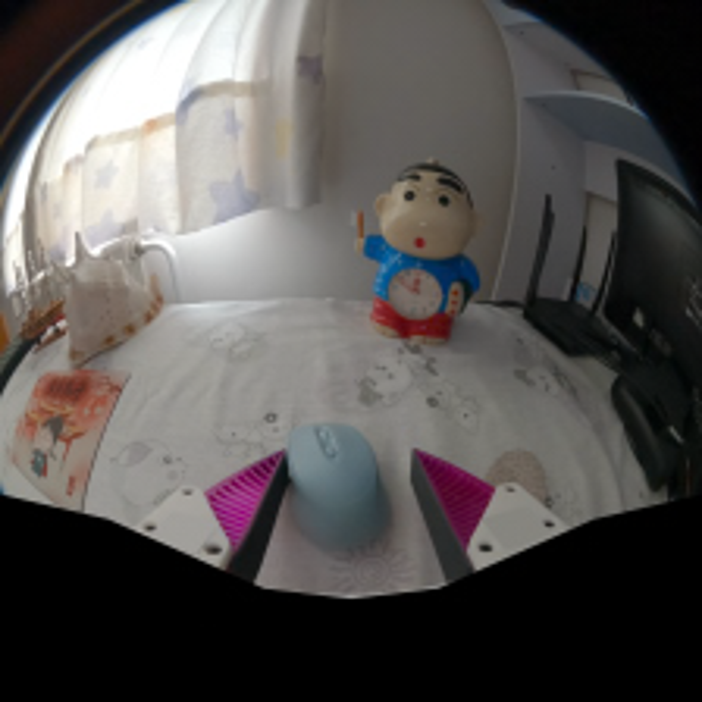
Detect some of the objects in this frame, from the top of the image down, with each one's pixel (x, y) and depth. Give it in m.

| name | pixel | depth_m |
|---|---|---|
| cartoon boy figurine clock | [424, 280] | 0.290 |
| black wireless router | [578, 330] | 0.345 |

